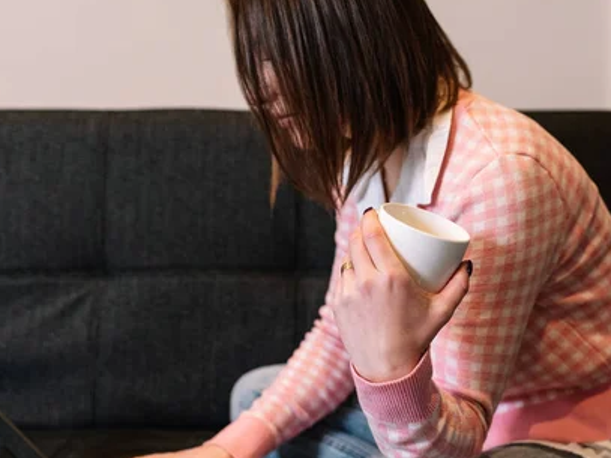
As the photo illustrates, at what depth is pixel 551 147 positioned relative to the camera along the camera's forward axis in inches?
36.5

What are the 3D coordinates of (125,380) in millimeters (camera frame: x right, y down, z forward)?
(-305, 257, 1515)

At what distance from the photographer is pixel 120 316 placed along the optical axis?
1.52 metres

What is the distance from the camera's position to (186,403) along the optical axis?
4.95 feet

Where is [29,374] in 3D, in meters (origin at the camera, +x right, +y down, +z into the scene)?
(-0.47, 0.25, 1.52)

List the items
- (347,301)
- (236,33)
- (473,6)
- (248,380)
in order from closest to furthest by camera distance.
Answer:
(347,301)
(236,33)
(248,380)
(473,6)

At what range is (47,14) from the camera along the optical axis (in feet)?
5.80

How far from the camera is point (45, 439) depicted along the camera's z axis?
1.46 metres

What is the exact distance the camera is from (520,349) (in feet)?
3.20

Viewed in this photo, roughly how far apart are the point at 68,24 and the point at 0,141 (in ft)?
1.12

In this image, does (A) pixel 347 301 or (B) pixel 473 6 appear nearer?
(A) pixel 347 301

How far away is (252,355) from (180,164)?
0.35m

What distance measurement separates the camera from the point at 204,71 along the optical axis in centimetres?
179

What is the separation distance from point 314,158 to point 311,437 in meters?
0.47

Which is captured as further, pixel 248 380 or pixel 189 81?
pixel 189 81

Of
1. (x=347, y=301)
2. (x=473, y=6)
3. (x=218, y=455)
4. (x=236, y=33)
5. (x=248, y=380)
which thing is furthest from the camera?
(x=473, y=6)

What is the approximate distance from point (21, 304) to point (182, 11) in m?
0.65

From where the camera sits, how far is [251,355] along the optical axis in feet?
4.95

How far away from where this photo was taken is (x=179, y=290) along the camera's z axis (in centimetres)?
152

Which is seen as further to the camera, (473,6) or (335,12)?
(473,6)

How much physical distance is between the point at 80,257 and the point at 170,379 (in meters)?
0.26

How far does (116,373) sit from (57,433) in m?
0.14

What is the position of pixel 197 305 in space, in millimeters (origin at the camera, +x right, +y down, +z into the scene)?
(-183, 130, 1516)
